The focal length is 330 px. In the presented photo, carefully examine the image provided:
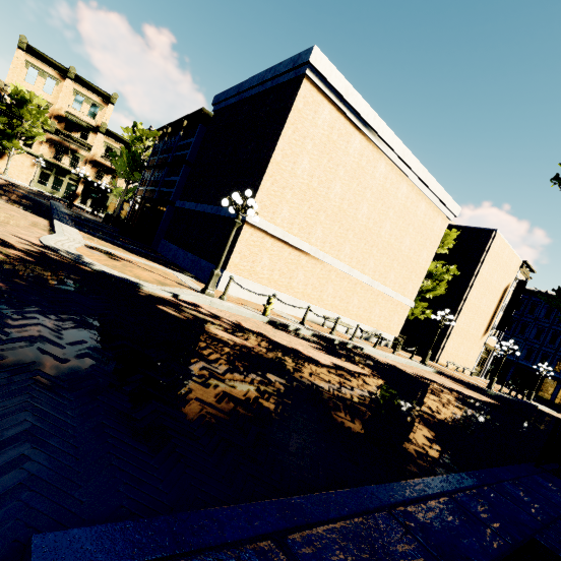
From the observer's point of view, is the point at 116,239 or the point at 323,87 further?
the point at 116,239

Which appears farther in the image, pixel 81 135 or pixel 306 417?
pixel 81 135

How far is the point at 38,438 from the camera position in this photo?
203cm

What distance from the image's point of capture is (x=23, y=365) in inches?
108

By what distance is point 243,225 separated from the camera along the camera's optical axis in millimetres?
13727

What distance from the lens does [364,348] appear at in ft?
48.5

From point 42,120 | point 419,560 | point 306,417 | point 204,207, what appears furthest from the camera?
point 42,120

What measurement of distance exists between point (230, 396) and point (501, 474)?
4.34 m

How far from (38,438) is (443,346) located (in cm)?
2964

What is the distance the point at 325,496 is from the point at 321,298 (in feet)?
49.3

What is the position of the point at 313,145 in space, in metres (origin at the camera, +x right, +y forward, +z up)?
(1.44, 14.72, 5.92)

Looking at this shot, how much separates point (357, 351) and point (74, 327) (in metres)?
11.8

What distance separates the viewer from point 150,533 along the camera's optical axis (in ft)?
5.08

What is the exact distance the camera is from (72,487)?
1789 mm

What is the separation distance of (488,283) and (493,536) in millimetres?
30174

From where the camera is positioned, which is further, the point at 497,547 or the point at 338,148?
the point at 338,148

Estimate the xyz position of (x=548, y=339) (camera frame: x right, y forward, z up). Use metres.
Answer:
(34.72, 43.20, -7.81)

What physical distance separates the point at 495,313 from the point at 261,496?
116 ft

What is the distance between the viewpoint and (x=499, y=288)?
30172mm

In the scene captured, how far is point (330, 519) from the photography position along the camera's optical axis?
224 cm

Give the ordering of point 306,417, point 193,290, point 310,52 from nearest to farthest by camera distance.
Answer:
point 306,417 < point 193,290 < point 310,52

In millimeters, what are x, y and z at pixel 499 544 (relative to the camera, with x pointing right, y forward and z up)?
(1965, 2889, -2373)

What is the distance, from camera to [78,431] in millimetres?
2252
